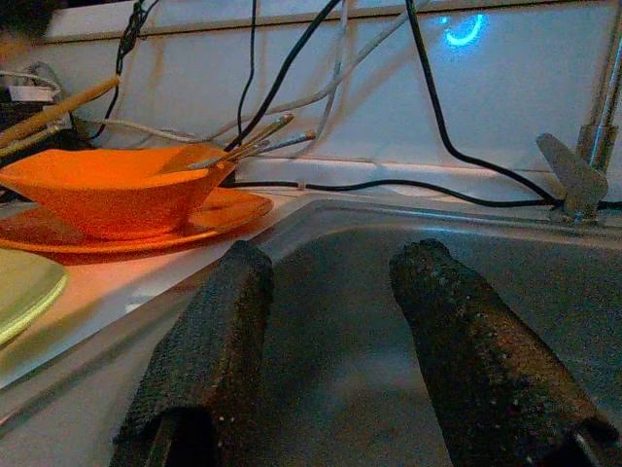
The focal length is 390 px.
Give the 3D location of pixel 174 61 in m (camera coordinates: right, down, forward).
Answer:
(-0.180, -0.226, 0.522)

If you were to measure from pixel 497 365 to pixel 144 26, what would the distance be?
1.920 feet

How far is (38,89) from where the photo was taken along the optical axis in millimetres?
557

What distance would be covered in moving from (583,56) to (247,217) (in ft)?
1.088

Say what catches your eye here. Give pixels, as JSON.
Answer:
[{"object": "orange bowl", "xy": [113, 190]}]

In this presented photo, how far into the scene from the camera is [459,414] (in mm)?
70

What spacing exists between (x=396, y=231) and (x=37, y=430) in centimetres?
29.6

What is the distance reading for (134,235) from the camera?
303 mm

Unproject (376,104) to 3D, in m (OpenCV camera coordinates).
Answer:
(0.074, -0.140, 0.433)

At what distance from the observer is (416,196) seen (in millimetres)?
437

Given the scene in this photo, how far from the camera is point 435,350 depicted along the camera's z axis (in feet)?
0.262

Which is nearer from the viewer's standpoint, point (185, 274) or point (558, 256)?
point (185, 274)

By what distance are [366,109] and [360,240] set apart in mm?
166

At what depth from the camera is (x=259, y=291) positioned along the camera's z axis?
8.8 cm

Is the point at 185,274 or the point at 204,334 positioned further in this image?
the point at 185,274

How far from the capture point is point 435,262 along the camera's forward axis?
8.9cm

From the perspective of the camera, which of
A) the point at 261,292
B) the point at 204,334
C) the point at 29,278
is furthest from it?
the point at 29,278

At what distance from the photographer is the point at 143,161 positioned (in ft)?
1.334
